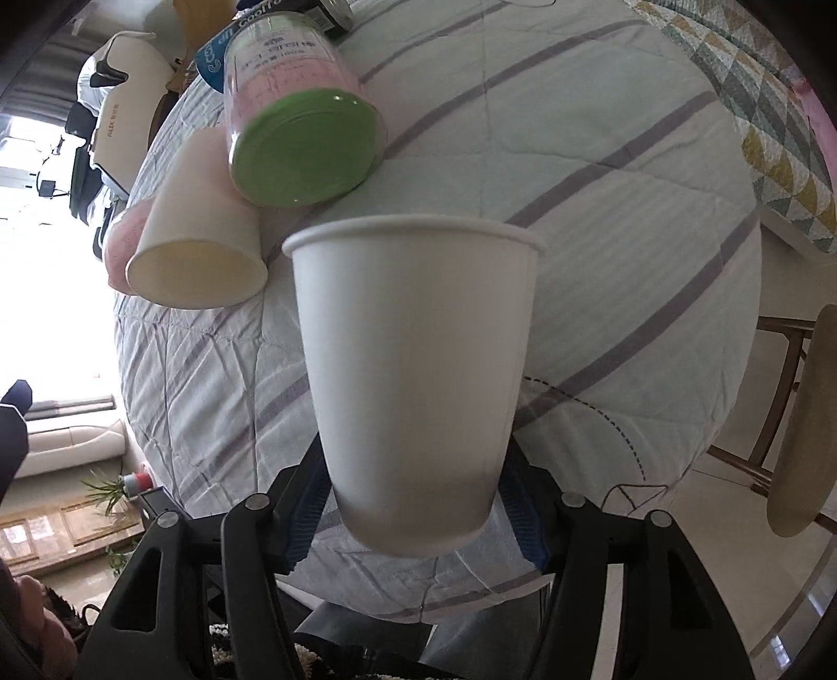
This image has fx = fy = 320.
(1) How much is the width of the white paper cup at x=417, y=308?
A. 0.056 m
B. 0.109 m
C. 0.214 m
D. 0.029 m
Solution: A
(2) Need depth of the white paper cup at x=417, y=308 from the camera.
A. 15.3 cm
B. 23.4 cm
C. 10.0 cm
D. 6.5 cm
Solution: D
